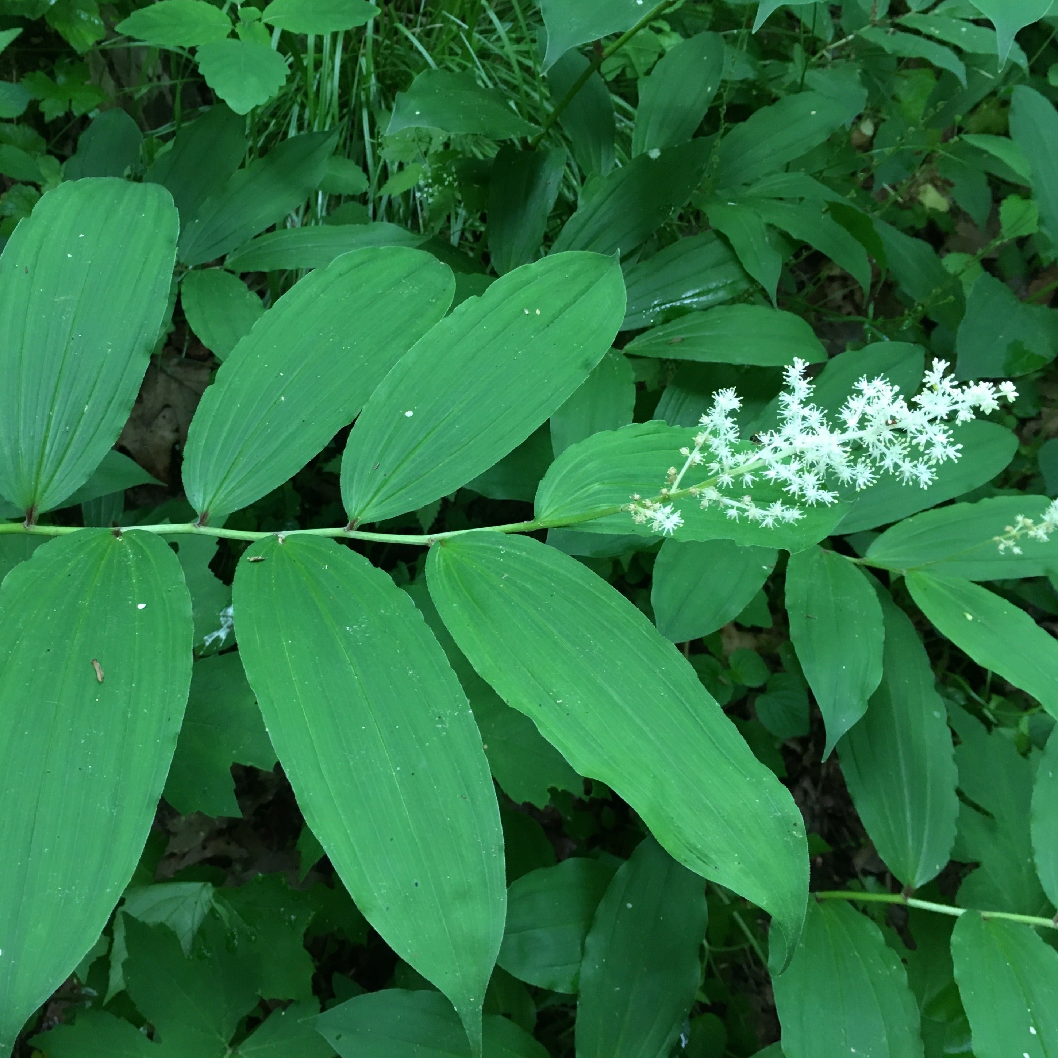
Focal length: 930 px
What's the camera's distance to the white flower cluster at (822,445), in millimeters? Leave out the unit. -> 237
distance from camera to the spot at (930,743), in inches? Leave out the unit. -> 12.6
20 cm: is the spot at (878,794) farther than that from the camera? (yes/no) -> yes
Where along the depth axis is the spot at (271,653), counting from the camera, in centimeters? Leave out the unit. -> 21.6
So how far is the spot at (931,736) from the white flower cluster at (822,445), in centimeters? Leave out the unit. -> 14.1
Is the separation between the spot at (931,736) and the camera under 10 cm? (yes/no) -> no
